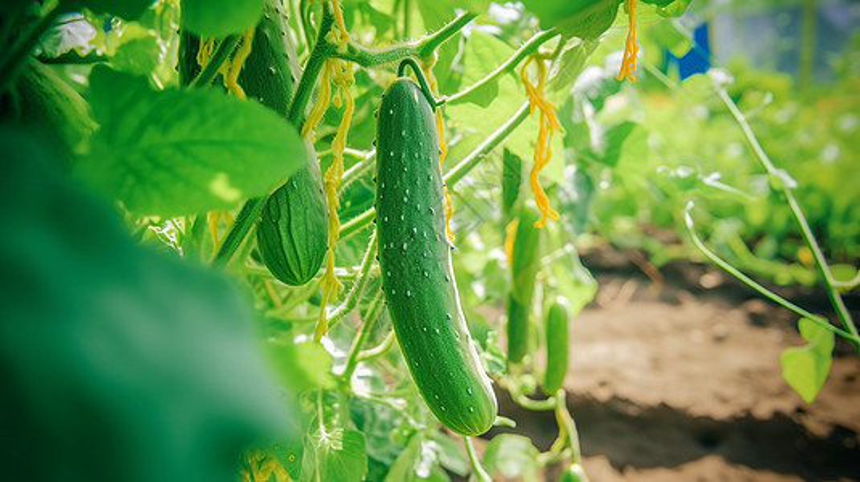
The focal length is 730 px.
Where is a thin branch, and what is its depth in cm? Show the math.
Pixel: (505, 65)
Endpoints: (449, 103), (555, 31)
Size in pixels = sqrt((555 - 449)^2 + (103 - 31)^2) = 128 px
Real size: about 6.9 cm
Distance = focal length * real size / size in pixels = 730 * 6.9 / 128 = 39.4 cm
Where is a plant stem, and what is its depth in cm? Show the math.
Pixel: (794, 212)
Endpoints: (714, 81), (859, 347)
Size in pixels = sqrt((859 - 714)^2 + (347 - 81)^2) = 303 px
Real size: about 25.2 cm
Distance = focal length * real size / size in pixels = 730 * 25.2 / 303 = 60.7 cm
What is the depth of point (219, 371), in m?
0.176
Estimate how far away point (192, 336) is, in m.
0.179
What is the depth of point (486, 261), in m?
0.775
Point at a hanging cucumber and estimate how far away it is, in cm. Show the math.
Pixel: (425, 262)
Endpoints: (402, 66), (460, 432)
Size in pixels = sqrt((460 - 402)^2 + (432 - 66)^2) = 371 px
Real size: about 17.8 cm
Distance = focal length * real size / size in pixels = 730 * 17.8 / 371 = 35.0 cm
